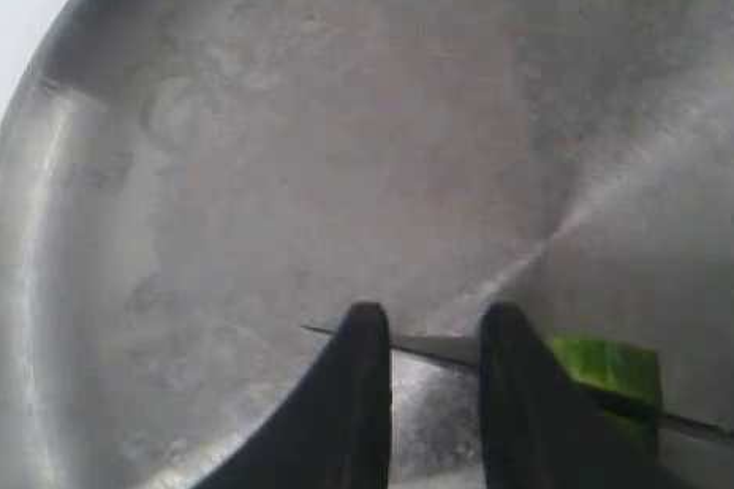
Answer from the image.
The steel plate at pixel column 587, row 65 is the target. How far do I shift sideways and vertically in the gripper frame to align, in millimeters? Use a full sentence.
It's 40 millimeters to the right and 23 millimeters up in the gripper's frame.
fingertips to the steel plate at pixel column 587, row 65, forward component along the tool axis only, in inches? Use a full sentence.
In the pointing direction, the distance still to close between the jaws and the steel plate at pixel column 587, row 65 is 3.7 inches.
